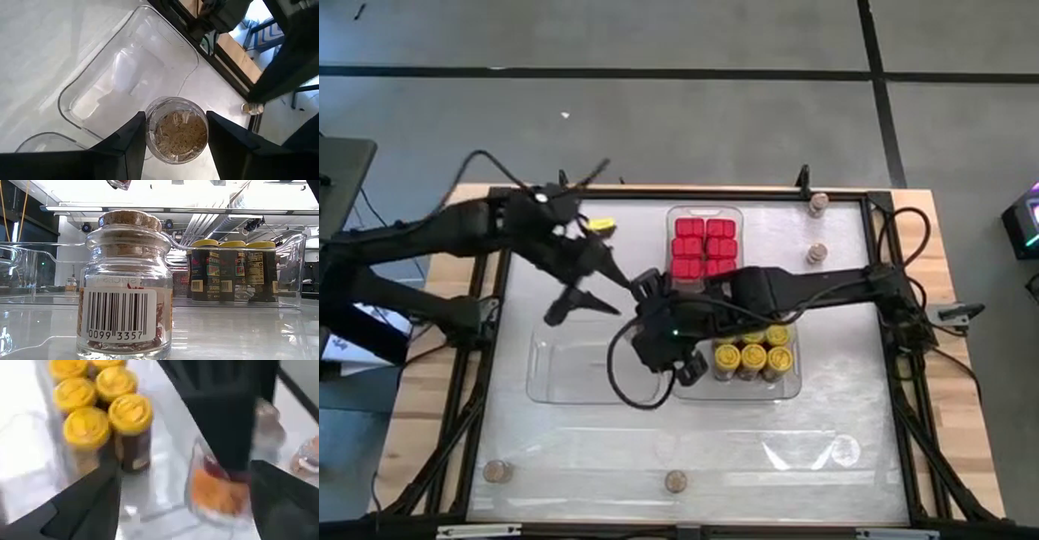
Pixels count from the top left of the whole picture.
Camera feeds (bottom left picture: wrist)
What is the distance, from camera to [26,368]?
0.549 metres

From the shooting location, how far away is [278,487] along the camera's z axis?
3.37 inches

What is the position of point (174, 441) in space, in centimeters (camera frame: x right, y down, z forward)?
(2.2, -1.4, 47.8)

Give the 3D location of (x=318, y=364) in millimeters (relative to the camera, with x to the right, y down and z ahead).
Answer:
(967, -521, 1915)

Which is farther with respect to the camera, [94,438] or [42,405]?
[42,405]

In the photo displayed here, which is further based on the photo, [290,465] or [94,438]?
[290,465]

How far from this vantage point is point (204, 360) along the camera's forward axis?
4.89 inches

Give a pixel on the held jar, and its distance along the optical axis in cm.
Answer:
(219,482), 16.1 cm

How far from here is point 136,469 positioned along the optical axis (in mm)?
424

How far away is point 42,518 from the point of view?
0.216 feet

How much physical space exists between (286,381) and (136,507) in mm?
350

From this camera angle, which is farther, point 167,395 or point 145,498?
point 167,395

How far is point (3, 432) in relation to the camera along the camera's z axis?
47.3cm

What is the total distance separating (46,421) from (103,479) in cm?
43.4

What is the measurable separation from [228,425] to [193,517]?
0.975 ft

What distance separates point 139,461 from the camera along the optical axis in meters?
0.412

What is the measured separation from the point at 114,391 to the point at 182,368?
26.3 centimetres

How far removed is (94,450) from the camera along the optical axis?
352mm
